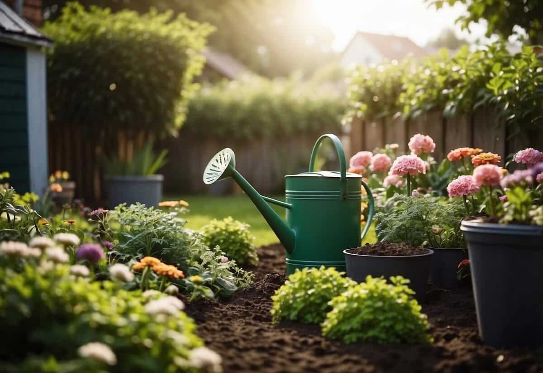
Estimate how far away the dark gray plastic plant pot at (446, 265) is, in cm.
311.7
